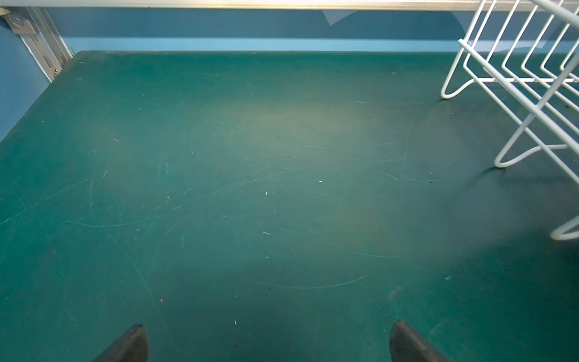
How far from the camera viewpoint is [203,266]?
15.9 cm

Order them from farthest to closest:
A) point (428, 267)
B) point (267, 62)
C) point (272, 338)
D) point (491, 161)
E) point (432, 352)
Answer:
1. point (267, 62)
2. point (491, 161)
3. point (428, 267)
4. point (272, 338)
5. point (432, 352)

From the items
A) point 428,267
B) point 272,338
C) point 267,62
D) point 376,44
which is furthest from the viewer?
point 376,44

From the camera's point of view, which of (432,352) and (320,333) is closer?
(432,352)

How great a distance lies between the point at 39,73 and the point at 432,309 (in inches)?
19.80

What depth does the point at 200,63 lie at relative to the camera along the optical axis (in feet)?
1.000

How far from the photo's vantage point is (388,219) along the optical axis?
195mm

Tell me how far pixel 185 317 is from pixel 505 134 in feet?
1.061

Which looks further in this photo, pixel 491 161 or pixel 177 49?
pixel 177 49

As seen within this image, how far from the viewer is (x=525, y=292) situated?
173 millimetres

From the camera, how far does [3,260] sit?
0.490 ft

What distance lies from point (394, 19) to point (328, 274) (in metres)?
0.333

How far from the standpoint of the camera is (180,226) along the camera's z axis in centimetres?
17.4

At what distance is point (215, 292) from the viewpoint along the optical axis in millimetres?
150

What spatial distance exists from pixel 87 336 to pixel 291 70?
30.2 cm

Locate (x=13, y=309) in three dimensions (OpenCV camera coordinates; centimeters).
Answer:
(-17.2, 7.4, 13.4)

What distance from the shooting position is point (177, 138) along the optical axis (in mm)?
225

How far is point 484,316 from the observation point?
0.161 meters

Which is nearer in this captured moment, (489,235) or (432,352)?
(432,352)

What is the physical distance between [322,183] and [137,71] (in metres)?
0.265

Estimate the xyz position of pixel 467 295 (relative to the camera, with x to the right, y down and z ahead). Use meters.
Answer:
(0.114, 0.069, 0.167)

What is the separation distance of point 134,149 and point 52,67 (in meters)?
0.240

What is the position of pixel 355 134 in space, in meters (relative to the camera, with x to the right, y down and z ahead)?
(0.063, -0.042, 0.247)
